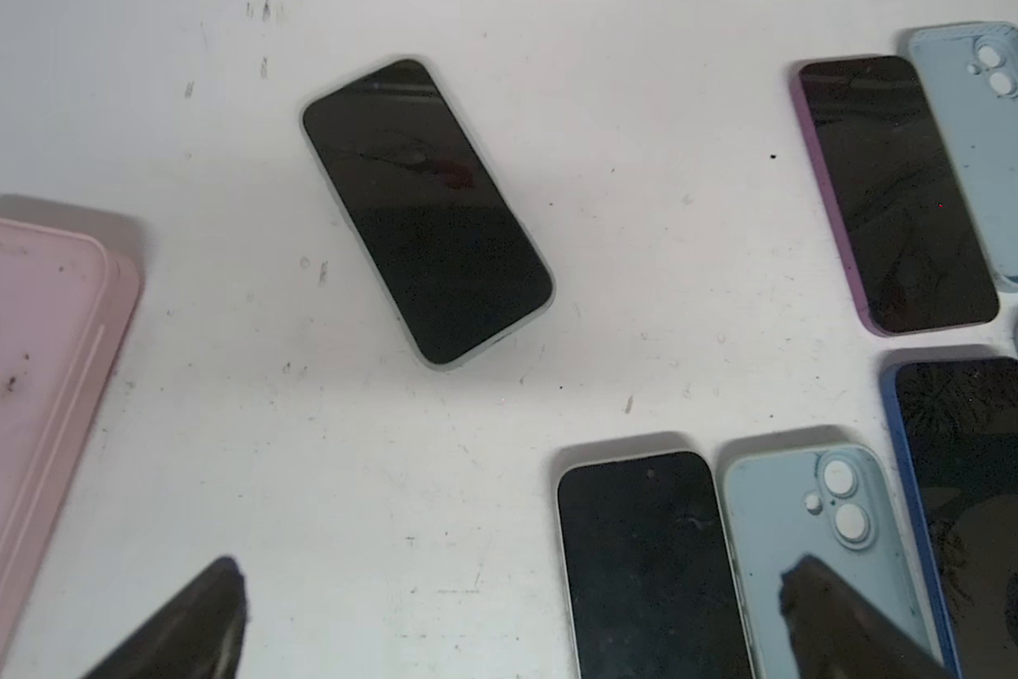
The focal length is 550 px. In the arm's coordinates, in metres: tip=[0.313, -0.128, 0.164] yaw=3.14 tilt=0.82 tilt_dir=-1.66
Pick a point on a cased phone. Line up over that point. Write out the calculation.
Cased phone: at (424, 210)
Spot straight below the gripper: (479, 523)
Offset right in the picture ≈ -0.028 m
Offset up in the picture ≈ 0.134 m
Picture right, in the arm's axes = (cos(yaw), sin(yaw)) = (cos(3.14), sin(3.14)) = (-1.000, 0.002)
Picture up, in the arm's axes = (-sin(yaw), cos(yaw)) = (-0.002, -1.000)
Move = offset right · picture right + offset up · picture up = -0.028 · (-1.000, 0.002) + 0.134 · (-0.002, -1.000) = (0.028, -0.134) m
Target = tip + move = (0.313, -0.128) + (0.028, -0.134) = (0.341, -0.262) m
Length of the move = √(0.028² + (-0.134)²) = 0.137 m
Already lined up (within 0.02 m)? 0.137 ≥ 0.02, so no
